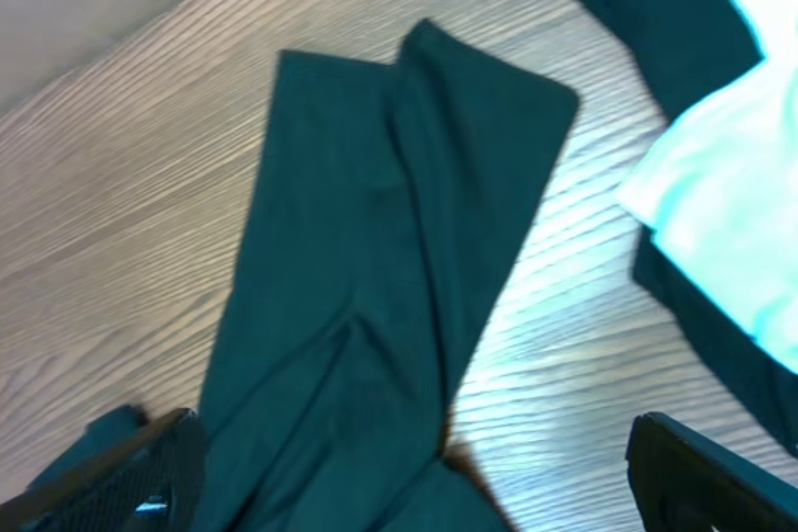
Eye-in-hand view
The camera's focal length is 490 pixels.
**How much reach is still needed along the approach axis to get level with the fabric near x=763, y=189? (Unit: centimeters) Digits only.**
18.5

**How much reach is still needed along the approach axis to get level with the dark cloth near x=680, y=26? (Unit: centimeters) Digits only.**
23.8

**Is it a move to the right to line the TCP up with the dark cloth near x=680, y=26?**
Yes.

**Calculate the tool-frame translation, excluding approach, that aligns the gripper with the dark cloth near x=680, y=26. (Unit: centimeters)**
15.1 to the right, 7.6 up

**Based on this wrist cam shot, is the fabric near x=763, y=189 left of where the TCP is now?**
No.

